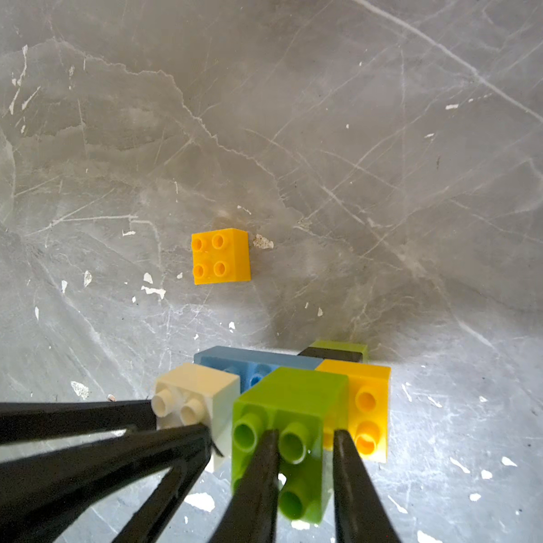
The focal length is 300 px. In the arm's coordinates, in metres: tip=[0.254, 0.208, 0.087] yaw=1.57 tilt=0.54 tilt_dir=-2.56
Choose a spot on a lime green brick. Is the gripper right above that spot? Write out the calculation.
Lime green brick: at (298, 400)
Where the gripper would land: (305, 445)
Error right in the picture ≈ -0.001 m
Error up in the picture ≈ 0.014 m
Picture right, in the arm's axes = (cos(yaw), sin(yaw)) = (cos(1.57), sin(1.57)) = (0.001, 1.000)
Picture up, in the arm's axes = (-sin(yaw), cos(yaw)) = (-1.000, 0.001)
Move = error right × picture right + error up × picture up = -0.001 × (0.001, 1.000) + 0.014 × (-1.000, 0.001) = (-0.014, -0.001) m
Target = tip + move = (0.254, 0.208) + (-0.014, -0.001) = (0.240, 0.207) m
Length of the move = √((-0.014)² + (-0.001)²) = 0.014 m
Lined up (within 0.02 m)? 0.014 < 0.02, so yes
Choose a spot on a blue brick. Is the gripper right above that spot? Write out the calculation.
Blue brick: at (250, 364)
Where the gripper would land: (305, 445)
Error right in the picture ≈ -0.034 m
Error up in the picture ≈ 0.012 m
Picture right, in the arm's axes = (cos(yaw), sin(yaw)) = (cos(1.57), sin(1.57)) = (0.001, 1.000)
Picture up, in the arm's axes = (-sin(yaw), cos(yaw)) = (-1.000, 0.001)
Move = error right × picture right + error up × picture up = -0.034 × (0.001, 1.000) + 0.012 × (-1.000, 0.001) = (-0.012, -0.034) m
Target = tip + move = (0.254, 0.208) + (-0.012, -0.034) = (0.242, 0.174) m
Length of the move = √((-0.012)² + (-0.034)²) = 0.036 m
Lined up (within 0.02 m)? 0.036 ≥ 0.02, so no
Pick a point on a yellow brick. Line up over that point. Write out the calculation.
Yellow brick: at (220, 247)
Where the gripper would land: (305, 445)
Error right in the picture ≈ -0.074 m
Error up in the picture ≈ 0.062 m
Picture right, in the arm's axes = (cos(yaw), sin(yaw)) = (cos(1.57), sin(1.57)) = (0.001, 1.000)
Picture up, in the arm's axes = (-sin(yaw), cos(yaw)) = (-1.000, 0.001)
Move = error right × picture right + error up × picture up = -0.074 × (0.001, 1.000) + 0.062 × (-1.000, 0.001) = (-0.062, -0.074) m
Target = tip + move = (0.254, 0.208) + (-0.062, -0.074) = (0.192, 0.134) m
Length of the move = √((-0.062)² + (-0.074)²) = 0.097 m
Lined up already (within 0.02 m)? 0.097 ≥ 0.02, so no
